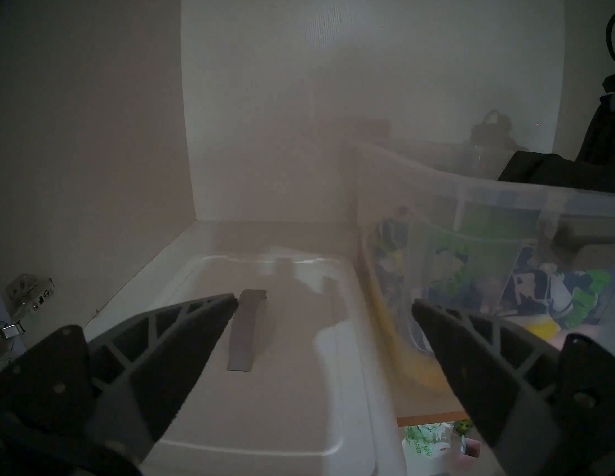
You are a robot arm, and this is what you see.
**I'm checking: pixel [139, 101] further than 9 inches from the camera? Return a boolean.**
True

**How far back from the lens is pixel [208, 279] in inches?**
Approx. 17.3 inches.

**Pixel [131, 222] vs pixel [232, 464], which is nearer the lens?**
Pixel [232, 464].

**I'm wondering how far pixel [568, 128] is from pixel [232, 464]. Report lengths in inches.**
Approx. 36.5 inches.

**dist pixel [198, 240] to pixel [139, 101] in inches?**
Approx. 11.7 inches.

